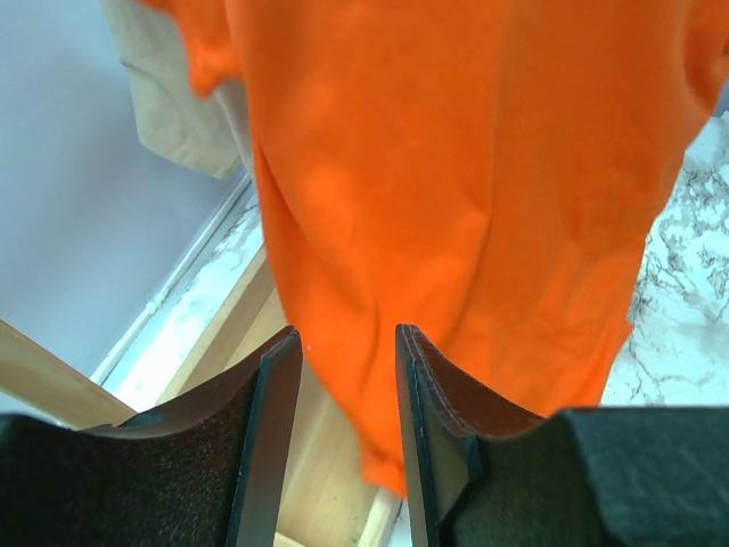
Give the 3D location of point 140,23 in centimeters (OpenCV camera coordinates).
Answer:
(-18.8, -21.1, 36.4)

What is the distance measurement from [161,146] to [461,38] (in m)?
0.34

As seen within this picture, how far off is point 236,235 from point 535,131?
43.0cm

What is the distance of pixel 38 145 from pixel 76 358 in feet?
0.73

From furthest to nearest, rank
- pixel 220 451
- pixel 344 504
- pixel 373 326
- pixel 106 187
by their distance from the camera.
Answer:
1. pixel 106 187
2. pixel 344 504
3. pixel 373 326
4. pixel 220 451

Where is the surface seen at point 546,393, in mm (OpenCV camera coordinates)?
(159, 102, 399)

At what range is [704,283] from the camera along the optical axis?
19.12 inches

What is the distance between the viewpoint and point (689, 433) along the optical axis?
32 mm

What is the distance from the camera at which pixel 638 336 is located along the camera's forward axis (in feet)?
1.50

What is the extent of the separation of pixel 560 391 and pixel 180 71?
444 mm

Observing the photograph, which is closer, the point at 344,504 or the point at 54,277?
the point at 344,504

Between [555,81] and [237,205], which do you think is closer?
[555,81]

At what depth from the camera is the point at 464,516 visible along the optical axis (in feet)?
0.20

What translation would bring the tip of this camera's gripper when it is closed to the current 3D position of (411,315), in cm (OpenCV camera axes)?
(4.1, 0.9, 19.9)

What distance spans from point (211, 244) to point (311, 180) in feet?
1.11

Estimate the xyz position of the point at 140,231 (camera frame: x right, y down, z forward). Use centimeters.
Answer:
(-27.0, -5.6, 52.5)

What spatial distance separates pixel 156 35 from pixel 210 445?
1.353 feet

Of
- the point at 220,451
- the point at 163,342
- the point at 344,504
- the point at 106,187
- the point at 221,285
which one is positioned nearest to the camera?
the point at 220,451

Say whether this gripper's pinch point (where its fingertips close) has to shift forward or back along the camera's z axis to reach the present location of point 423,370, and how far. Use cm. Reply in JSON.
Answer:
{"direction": "back", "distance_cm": 4.8}

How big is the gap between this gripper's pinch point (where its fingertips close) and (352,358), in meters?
0.20

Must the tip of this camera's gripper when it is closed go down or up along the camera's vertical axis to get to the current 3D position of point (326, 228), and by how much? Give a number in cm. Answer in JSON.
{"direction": "up", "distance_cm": 5.5}

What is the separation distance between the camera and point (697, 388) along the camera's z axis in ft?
1.38

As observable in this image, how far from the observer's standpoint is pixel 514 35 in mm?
244

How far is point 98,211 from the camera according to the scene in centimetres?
46.8

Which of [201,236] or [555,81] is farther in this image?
[201,236]

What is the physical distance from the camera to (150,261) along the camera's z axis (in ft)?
1.80

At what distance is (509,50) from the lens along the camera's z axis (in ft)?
0.82
